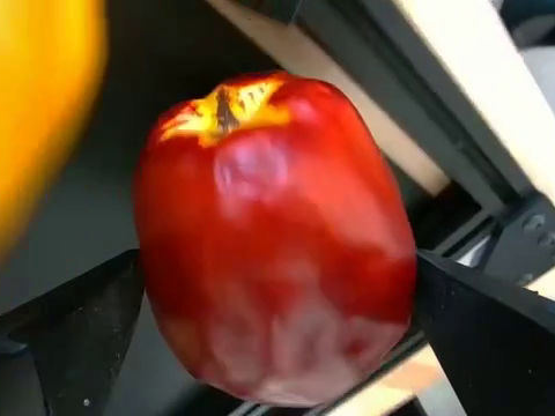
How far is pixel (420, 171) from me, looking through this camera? 0.172 m
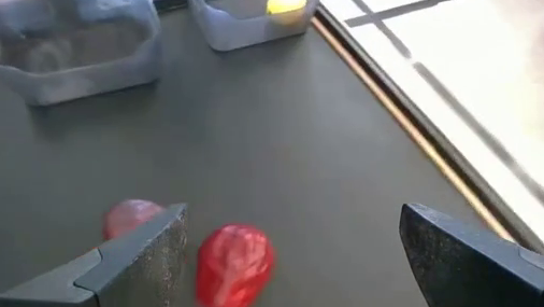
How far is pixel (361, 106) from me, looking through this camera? 0.537 m
